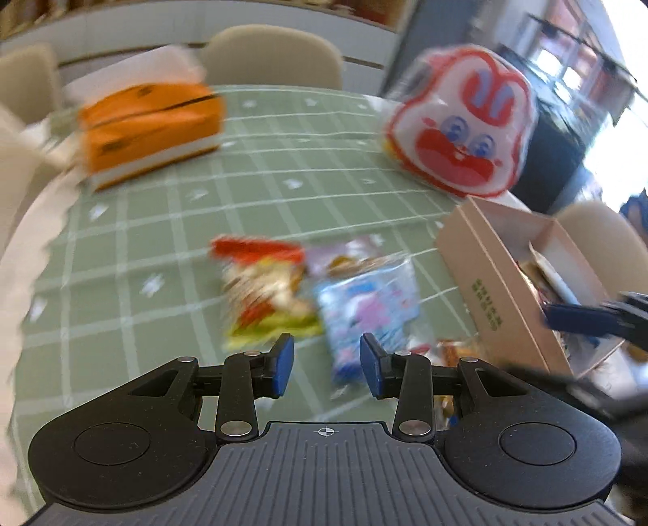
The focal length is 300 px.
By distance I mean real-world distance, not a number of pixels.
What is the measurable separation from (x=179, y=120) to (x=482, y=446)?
33.3 centimetres

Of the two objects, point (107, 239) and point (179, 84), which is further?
point (179, 84)

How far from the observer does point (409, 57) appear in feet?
7.852

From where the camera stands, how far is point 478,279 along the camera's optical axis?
9.95 inches

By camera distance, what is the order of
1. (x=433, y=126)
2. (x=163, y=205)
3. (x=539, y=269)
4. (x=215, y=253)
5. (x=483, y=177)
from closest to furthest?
(x=215, y=253), (x=163, y=205), (x=539, y=269), (x=433, y=126), (x=483, y=177)

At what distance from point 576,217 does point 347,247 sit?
2.390 feet

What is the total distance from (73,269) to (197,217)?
4.74 inches

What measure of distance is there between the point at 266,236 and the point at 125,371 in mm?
157

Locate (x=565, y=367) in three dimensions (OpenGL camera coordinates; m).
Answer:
(0.175, -0.072, -0.160)

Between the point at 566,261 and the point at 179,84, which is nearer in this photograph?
the point at 179,84

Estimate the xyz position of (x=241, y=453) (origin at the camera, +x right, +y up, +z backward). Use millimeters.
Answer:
(-17, -39, -53)

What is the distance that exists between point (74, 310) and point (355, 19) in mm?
1368

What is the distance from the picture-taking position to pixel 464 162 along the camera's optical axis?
1.183 ft

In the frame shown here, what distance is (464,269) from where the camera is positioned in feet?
0.888

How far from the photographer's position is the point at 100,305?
170mm

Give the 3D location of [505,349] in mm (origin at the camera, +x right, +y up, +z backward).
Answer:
(152, -69, -217)

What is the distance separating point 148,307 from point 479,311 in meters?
0.271

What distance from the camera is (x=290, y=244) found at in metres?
0.237

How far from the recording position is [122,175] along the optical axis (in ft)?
0.799

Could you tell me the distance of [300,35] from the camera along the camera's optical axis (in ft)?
2.006

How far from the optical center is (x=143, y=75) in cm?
21.7

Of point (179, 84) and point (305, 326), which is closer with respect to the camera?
point (305, 326)

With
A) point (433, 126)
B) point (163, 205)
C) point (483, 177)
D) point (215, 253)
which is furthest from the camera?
point (483, 177)
